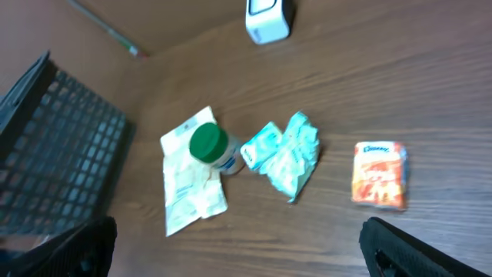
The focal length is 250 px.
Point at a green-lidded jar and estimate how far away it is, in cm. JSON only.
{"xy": [214, 145], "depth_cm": 38.8}
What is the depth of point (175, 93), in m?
0.712
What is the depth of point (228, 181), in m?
0.450
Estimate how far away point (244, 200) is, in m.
0.412
